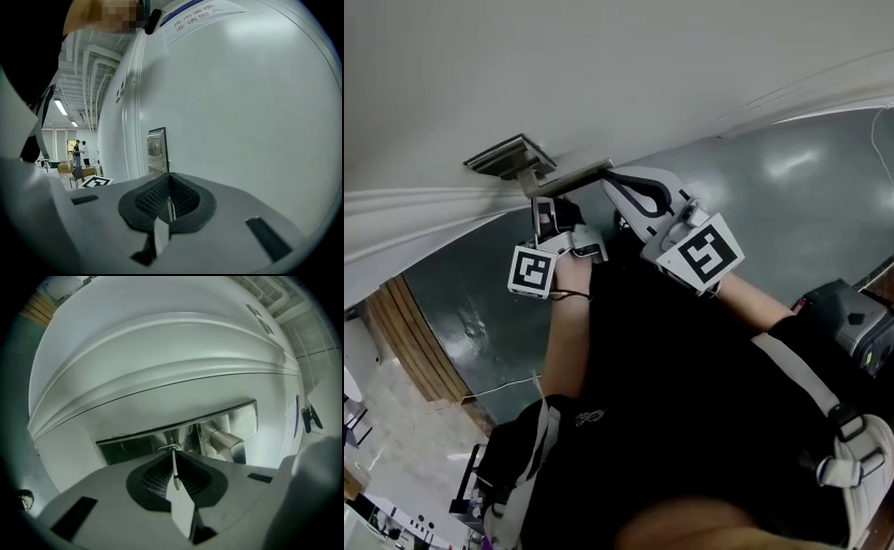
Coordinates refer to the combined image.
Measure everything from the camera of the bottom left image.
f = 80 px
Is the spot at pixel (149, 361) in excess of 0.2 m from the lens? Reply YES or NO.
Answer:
NO
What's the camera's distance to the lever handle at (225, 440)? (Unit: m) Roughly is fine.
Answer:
0.08 m
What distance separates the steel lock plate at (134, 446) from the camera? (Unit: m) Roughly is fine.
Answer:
0.11 m
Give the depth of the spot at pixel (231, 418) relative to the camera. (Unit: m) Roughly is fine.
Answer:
0.12 m
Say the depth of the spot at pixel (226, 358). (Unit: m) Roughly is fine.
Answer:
0.12 m
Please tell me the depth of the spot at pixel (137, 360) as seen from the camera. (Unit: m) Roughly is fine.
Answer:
0.10 m
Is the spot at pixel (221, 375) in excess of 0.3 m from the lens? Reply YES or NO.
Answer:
NO
